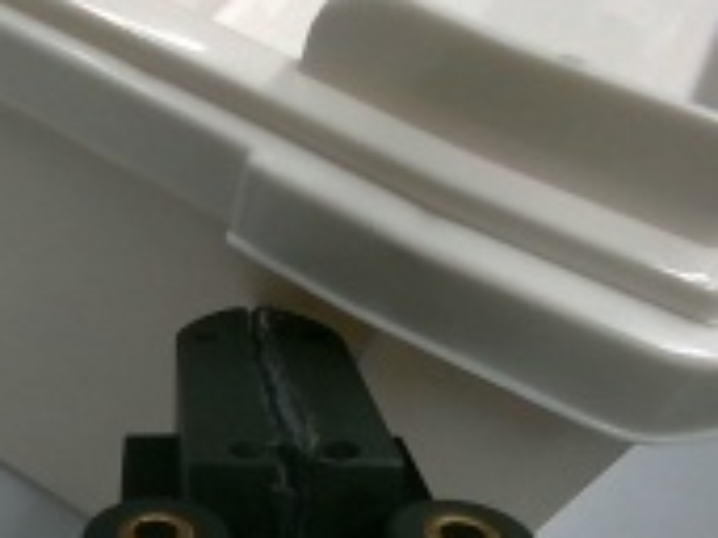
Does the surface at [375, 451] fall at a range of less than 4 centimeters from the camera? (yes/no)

no

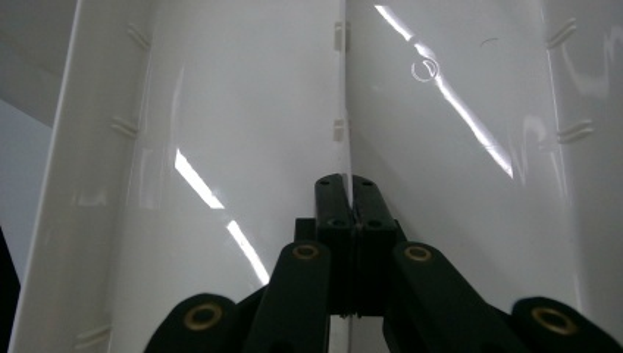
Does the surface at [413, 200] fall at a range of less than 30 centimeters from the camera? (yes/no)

yes

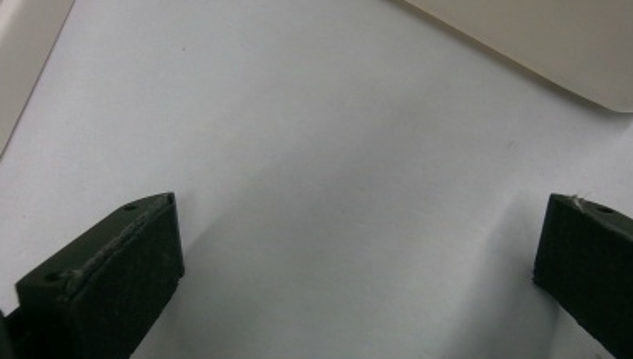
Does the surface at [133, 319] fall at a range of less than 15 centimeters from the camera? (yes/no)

yes

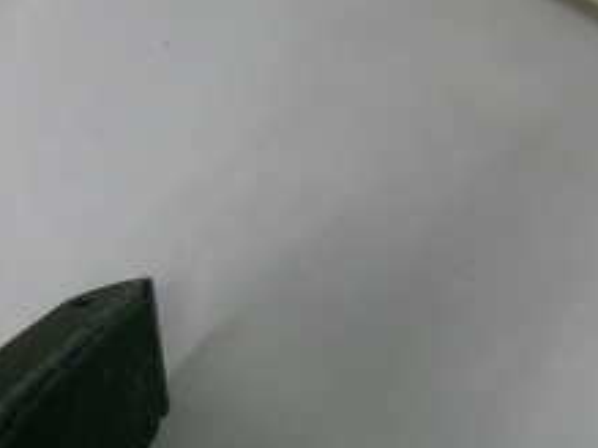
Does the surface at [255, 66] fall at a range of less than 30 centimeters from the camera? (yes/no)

yes

